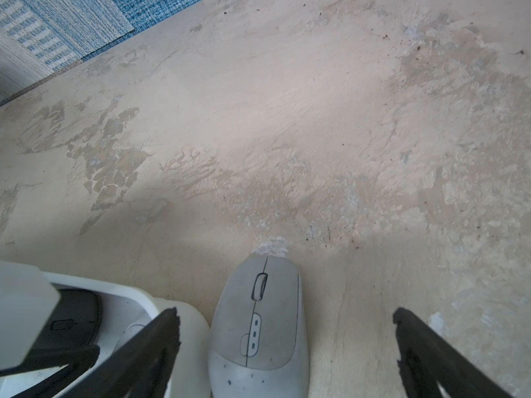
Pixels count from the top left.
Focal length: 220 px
Relative to the gripper, where exactly is the grey mouse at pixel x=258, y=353: left/right, above/below, ahead/behind in meters? Roughly is fine. Count right and up and forward as positive. Answer: (-0.02, -0.05, 0.02)
